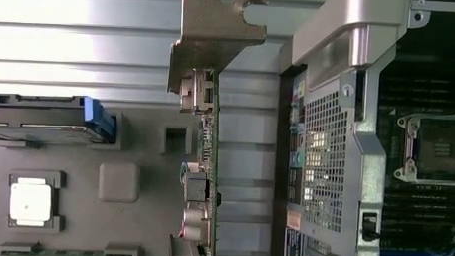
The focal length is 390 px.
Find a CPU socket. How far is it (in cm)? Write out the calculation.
Position in the image: (447, 147)
Endpoints: (442, 116), (442, 184)
Size in pixels = 184 - 116 = 68 px
True size ~ 7.4 cm
Distance from the camera = focal length * true size / size in pixels = 390 * 7.4 / 68 = 42.4 cm
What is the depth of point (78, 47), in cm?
42.5
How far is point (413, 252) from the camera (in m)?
0.421
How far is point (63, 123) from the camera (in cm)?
27.4
